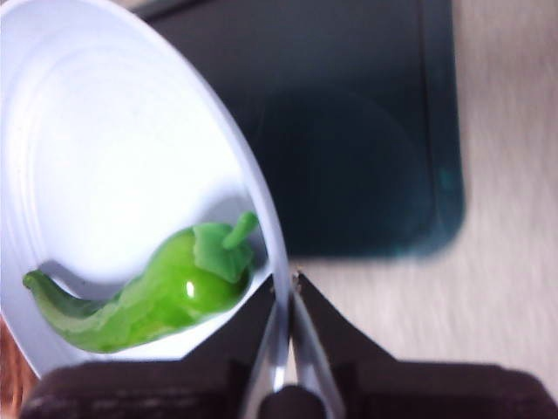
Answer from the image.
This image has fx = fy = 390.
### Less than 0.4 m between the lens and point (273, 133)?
Yes

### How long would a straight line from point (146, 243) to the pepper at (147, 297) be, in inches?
~1.7 in

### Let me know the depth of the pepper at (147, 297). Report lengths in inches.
5.2 in or so.

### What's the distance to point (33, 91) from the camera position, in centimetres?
Looks like 17.5 cm.

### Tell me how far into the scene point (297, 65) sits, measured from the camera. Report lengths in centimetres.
21.3 cm from the camera.

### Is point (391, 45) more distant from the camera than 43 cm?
No

